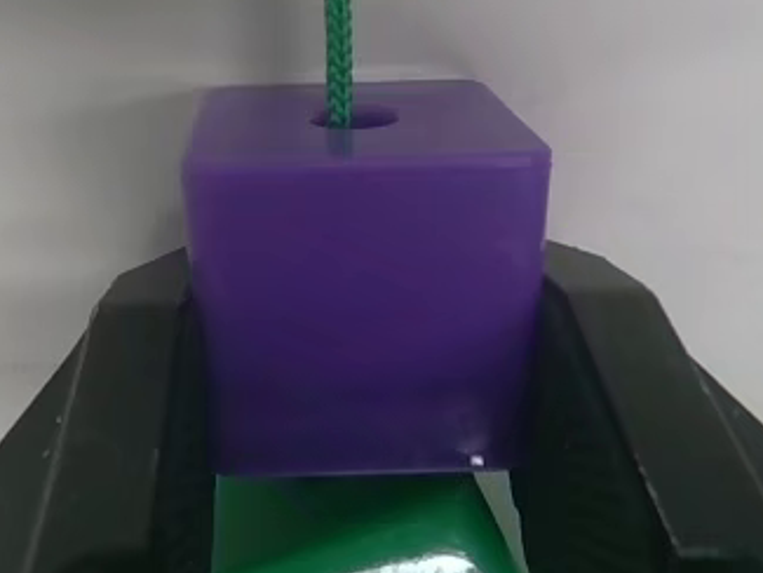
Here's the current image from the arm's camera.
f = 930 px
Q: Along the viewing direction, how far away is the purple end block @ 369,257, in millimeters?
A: 74mm from the camera.
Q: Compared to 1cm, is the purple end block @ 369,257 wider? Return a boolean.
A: True
